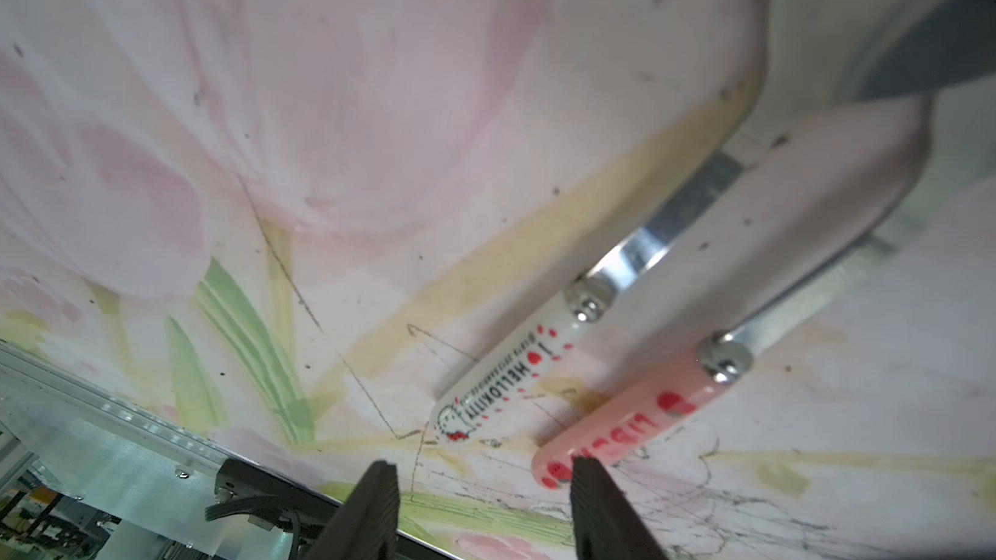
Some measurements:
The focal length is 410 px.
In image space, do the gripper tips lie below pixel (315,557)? No.
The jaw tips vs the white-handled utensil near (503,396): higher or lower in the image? Lower.
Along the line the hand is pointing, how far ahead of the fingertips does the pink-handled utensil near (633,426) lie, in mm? ~7 millimetres.
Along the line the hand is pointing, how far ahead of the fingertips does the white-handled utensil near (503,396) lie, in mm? ~16 millimetres.
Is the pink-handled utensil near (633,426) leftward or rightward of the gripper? Right.
